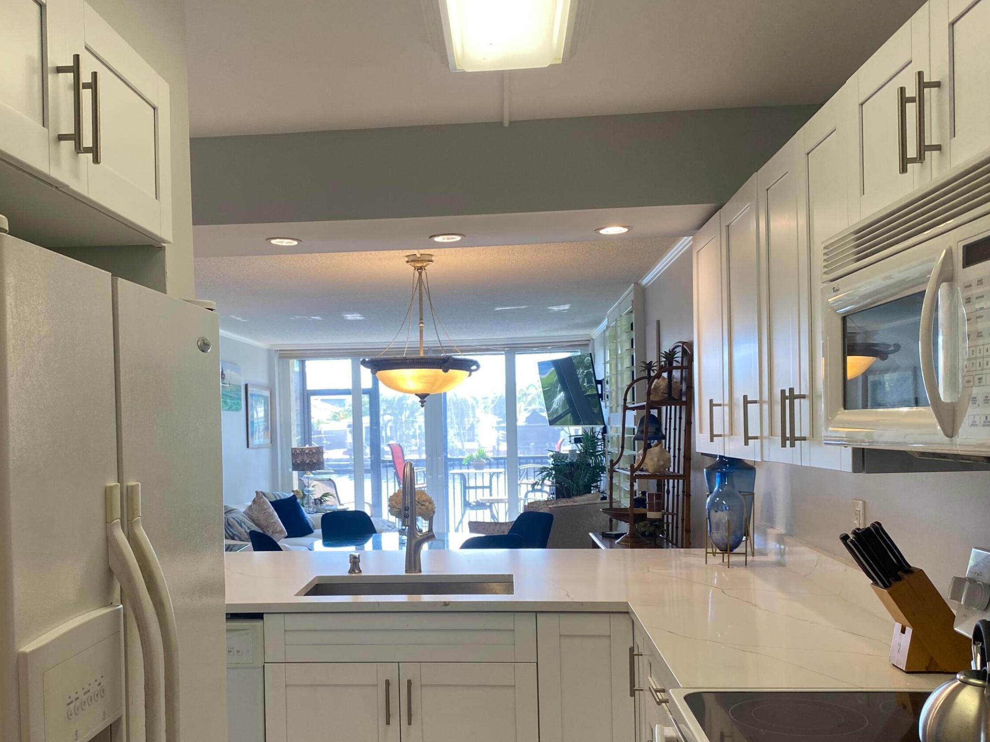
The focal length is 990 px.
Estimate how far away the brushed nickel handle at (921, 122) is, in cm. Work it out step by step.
Endpoints: (922, 71), (923, 161)
True size ≈ 13.9 cm
Apparent size = √((923 − 922)² + (161 − 71)²) = 90 px
Distance = focal length × true size ÷ apparent size = 990 × 13.9 ÷ 90 = 152.9 cm
